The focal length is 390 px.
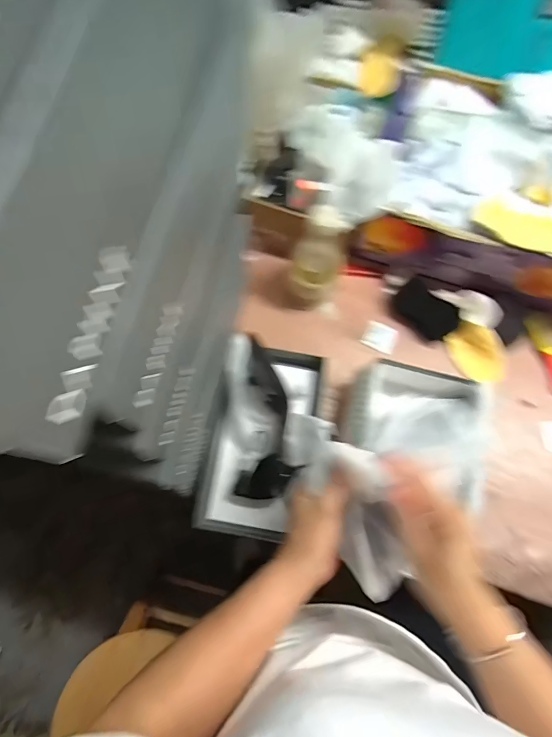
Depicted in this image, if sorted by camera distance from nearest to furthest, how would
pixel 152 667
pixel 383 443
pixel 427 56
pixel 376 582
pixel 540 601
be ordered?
pixel 152 667, pixel 376 582, pixel 383 443, pixel 540 601, pixel 427 56

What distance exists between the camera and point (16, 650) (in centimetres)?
104.2

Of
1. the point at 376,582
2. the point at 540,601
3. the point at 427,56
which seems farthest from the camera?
the point at 427,56

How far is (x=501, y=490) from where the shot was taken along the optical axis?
65.8 cm

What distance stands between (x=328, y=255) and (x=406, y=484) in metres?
0.420

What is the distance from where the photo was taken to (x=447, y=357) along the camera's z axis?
731 millimetres

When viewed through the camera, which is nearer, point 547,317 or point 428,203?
point 428,203

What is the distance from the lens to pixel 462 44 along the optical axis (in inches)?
30.15

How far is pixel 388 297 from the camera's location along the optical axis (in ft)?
2.467

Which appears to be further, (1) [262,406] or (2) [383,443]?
(1) [262,406]

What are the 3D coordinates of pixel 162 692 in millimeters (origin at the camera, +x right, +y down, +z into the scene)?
(-90, 256, 290)

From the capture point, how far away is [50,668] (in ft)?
3.400

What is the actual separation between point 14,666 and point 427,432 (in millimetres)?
1344

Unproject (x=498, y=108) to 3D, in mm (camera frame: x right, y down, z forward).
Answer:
(348, -408, 679)

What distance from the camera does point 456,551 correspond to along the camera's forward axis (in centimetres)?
34.1

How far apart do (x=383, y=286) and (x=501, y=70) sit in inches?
16.51

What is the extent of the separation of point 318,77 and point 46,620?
59.99 inches

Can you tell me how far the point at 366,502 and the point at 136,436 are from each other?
23.5cm

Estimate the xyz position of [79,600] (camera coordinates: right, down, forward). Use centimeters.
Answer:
(-59.7, 70.6, 111.2)

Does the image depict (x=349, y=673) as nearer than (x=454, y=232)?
Yes

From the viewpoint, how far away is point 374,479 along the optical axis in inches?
14.79

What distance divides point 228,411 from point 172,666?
0.371 m

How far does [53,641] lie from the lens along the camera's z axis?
106.0 centimetres
